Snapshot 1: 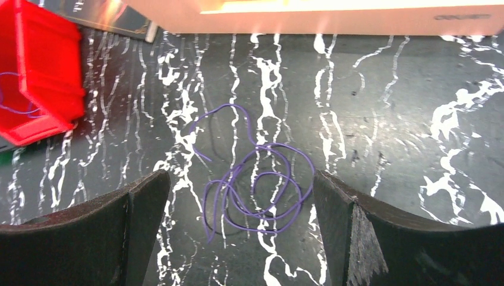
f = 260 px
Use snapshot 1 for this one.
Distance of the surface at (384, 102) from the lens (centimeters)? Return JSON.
{"value_cm": 21.8}
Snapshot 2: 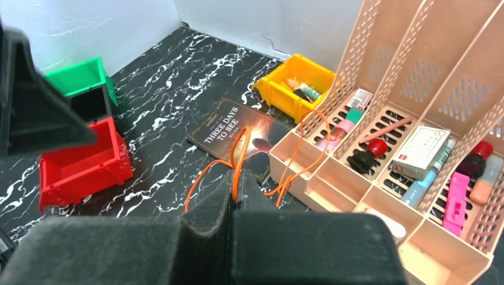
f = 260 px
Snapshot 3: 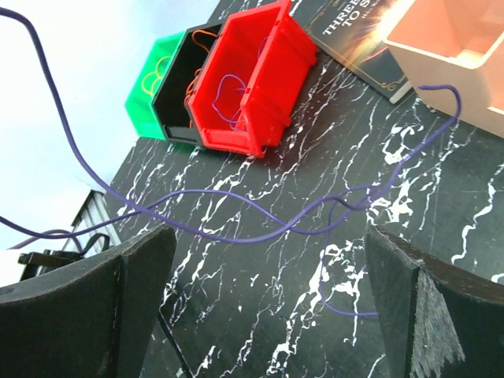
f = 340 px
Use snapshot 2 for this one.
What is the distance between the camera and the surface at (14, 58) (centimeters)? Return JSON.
{"value_cm": 18.3}
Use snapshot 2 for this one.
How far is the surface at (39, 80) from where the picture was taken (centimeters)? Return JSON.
{"value_cm": 20.3}
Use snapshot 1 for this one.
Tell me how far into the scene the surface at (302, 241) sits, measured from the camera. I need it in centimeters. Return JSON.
{"value_cm": 23.8}
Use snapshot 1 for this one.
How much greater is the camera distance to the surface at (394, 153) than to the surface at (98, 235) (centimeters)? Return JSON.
{"value_cm": 13.2}
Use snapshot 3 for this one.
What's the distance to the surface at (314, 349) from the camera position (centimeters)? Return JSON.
{"value_cm": 29.6}
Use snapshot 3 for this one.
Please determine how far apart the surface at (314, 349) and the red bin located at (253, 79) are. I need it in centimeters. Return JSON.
{"value_cm": 28.0}
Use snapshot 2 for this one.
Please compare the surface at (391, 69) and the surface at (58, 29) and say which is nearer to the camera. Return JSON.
{"value": "surface at (391, 69)"}
